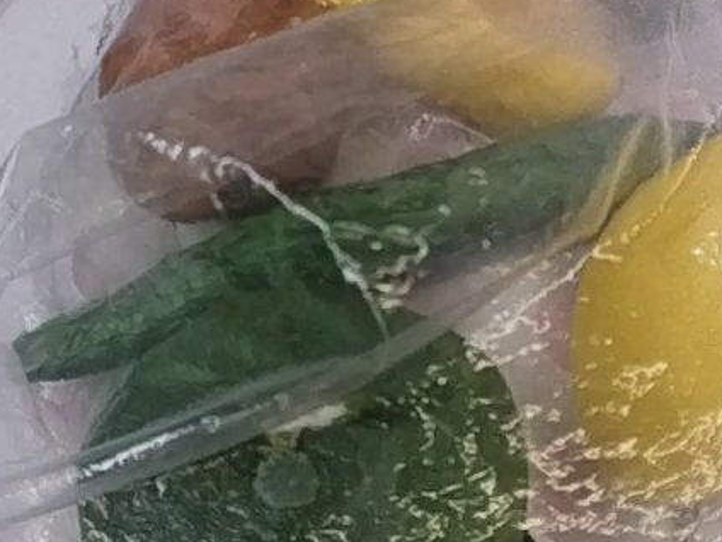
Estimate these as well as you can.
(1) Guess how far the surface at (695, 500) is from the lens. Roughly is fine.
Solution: 11 cm
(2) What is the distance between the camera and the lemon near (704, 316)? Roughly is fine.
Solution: 10 cm
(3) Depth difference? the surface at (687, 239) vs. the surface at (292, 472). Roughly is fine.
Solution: 3 cm
